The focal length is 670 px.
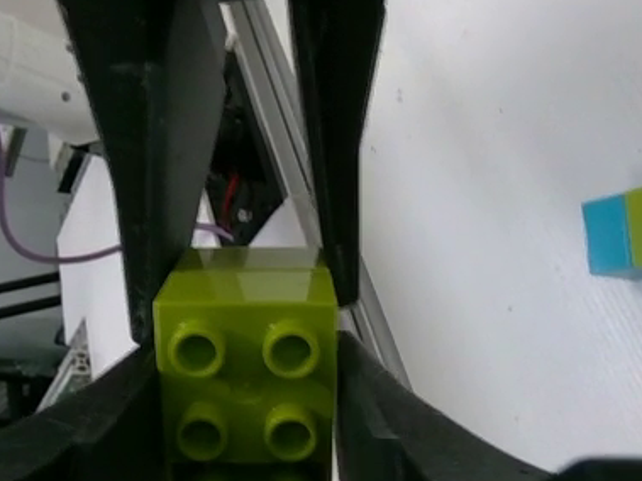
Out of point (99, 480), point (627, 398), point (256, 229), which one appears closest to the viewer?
point (99, 480)

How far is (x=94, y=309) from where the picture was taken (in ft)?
3.034

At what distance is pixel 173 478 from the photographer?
12.1cm

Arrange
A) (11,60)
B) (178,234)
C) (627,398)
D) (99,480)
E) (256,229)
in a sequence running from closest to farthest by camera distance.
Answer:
(99,480), (178,234), (627,398), (11,60), (256,229)

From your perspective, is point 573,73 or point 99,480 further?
point 573,73

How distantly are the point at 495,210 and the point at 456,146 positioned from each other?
2.01 inches

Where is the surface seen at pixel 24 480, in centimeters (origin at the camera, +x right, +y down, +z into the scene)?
(-3.0, 2.4, 6.4)

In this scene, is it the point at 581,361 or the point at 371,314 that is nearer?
the point at 581,361

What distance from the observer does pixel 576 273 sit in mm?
328

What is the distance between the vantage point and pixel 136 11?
0.104 meters

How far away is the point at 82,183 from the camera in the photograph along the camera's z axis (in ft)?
3.421

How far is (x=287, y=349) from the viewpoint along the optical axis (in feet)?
0.376

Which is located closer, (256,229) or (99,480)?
(99,480)

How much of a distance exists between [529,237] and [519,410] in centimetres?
8.9

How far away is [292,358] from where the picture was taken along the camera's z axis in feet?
0.375

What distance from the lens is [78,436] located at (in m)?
0.084

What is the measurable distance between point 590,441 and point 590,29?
7.82 inches

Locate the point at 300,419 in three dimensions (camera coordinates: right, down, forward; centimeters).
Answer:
(-0.4, 3.1, 11.4)

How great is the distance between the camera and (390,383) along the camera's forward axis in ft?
0.353

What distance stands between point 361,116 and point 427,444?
6.3cm

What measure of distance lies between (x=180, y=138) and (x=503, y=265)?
0.876 ft

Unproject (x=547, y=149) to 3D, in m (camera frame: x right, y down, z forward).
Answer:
(0.116, -0.046, 0.349)

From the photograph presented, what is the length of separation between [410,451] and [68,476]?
39 millimetres
